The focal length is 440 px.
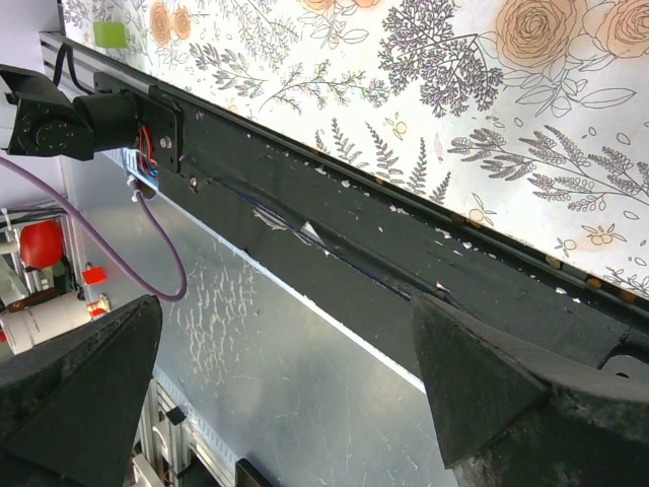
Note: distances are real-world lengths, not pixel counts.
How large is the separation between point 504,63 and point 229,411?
1.702ft

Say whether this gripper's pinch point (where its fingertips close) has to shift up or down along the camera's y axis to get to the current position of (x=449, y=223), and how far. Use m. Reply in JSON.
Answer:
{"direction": "up", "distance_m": 0.033}

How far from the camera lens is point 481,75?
0.248 meters

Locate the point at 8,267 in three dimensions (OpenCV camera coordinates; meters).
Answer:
(-0.964, 0.072, 1.251)

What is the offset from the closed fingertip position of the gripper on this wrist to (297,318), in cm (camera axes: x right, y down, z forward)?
(-1.3, 5.1, 27.0)

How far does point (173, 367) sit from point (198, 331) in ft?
0.481

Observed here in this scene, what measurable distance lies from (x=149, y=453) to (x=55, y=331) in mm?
318

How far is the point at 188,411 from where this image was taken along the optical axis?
686 millimetres

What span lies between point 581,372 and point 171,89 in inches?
18.63

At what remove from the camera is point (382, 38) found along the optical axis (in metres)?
0.279

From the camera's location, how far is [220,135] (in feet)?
1.366

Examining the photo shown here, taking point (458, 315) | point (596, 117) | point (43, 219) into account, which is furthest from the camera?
point (43, 219)

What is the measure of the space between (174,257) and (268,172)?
218 mm

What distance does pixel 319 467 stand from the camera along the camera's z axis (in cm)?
46.8

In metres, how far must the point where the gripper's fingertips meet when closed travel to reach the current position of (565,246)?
0.174

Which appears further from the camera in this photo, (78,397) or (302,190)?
(302,190)

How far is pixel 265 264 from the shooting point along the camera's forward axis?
42.4cm

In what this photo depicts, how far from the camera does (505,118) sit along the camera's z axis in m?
0.247

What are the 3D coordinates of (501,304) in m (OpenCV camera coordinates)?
(0.108, 0.038, 0.280)

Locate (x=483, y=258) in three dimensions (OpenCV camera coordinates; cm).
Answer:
(9.7, 0.9, 27.9)

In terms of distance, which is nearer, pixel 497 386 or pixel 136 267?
pixel 497 386

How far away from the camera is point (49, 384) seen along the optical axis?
7.6 cm

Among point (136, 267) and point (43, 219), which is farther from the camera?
point (43, 219)

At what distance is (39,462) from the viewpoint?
0.073 meters

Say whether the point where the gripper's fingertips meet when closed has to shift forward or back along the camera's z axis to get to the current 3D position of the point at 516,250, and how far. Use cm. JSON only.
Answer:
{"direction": "forward", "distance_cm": 11.7}

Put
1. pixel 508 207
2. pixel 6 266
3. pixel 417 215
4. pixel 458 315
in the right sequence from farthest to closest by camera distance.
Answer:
pixel 6 266, pixel 417 215, pixel 508 207, pixel 458 315

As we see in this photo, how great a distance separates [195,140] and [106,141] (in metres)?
0.105
